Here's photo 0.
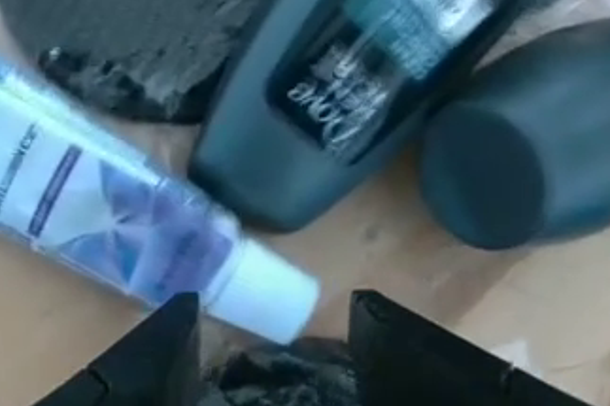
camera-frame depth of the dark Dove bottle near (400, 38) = 117 mm
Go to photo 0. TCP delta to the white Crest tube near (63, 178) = 40 mm to the left; 20 mm up; 16 mm forward
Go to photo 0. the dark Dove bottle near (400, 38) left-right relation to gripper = Right
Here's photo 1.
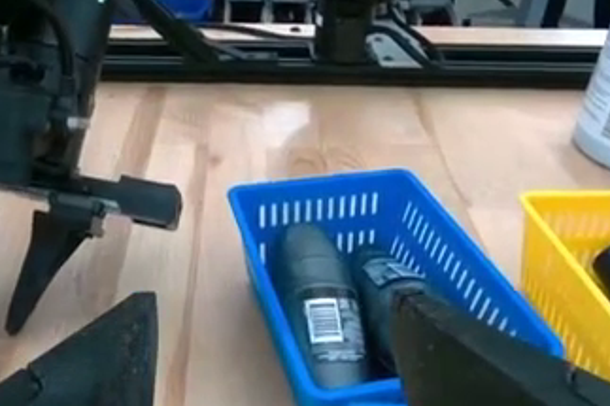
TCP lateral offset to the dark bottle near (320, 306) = 40 mm to the right
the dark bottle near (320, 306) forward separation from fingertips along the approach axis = 168 mm
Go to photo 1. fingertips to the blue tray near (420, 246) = 259 mm
